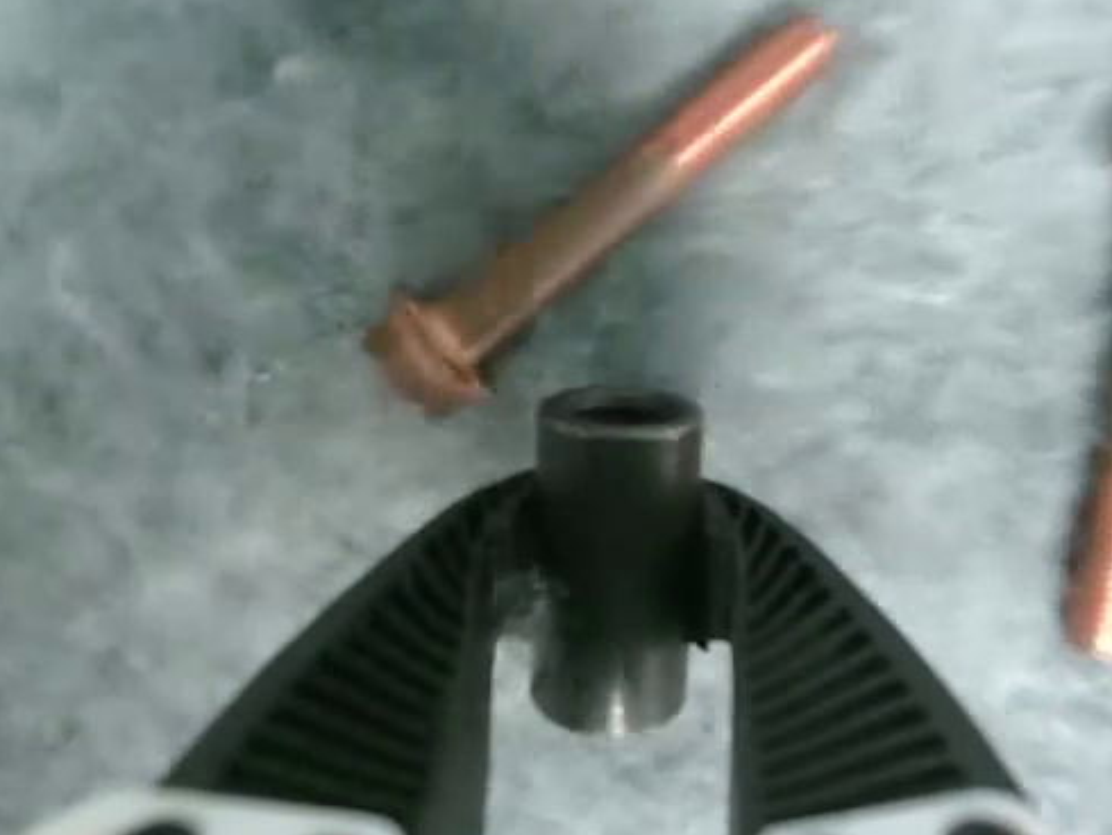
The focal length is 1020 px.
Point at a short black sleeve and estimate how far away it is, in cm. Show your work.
Location: (616, 554)
Edges: (618, 734), (622, 389)
Apparent span = sqrt((622 - 618)^2 + (734 - 389)^2) = 345 px
Physical span: about 3.9 cm
Distance = focal length * physical span / apparent span = 1020 * 3.9 / 345 = 11.5 cm
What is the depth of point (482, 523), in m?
0.115
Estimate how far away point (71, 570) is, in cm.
14.0
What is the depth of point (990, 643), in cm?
14.3
